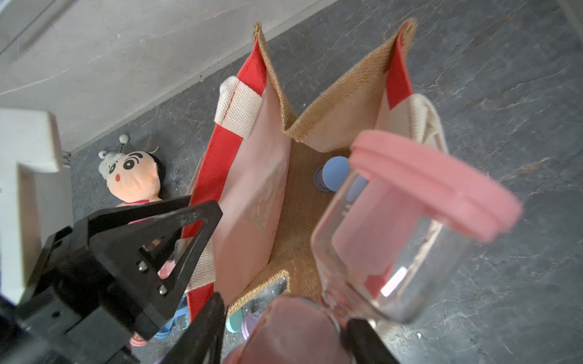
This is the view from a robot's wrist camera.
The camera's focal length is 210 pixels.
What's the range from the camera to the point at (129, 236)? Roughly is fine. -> 131 millimeters
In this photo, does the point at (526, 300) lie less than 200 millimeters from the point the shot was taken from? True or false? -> false
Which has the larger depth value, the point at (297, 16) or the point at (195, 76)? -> the point at (195, 76)
